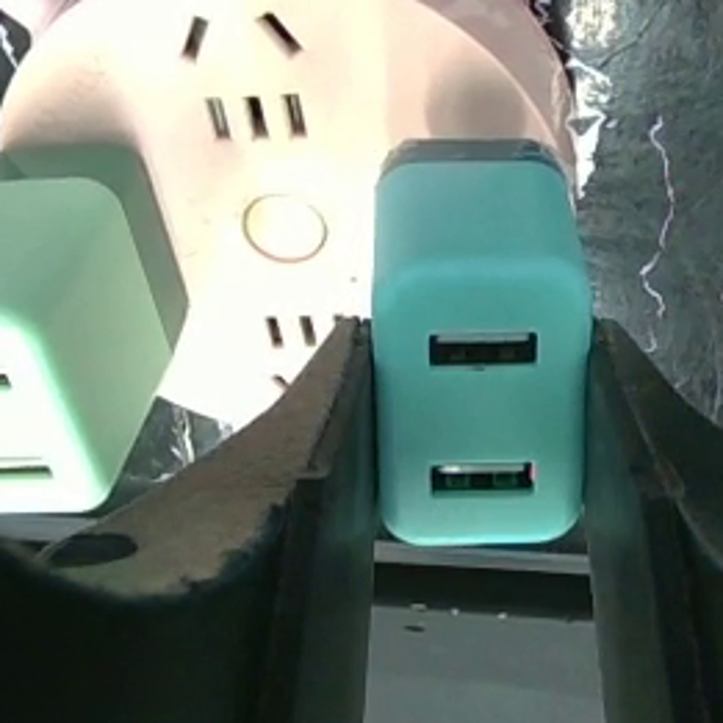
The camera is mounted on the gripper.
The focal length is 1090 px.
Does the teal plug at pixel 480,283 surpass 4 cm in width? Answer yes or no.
No.
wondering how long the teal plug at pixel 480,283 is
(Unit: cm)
5.4 cm.
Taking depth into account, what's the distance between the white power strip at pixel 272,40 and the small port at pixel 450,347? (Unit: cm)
6.3 cm.
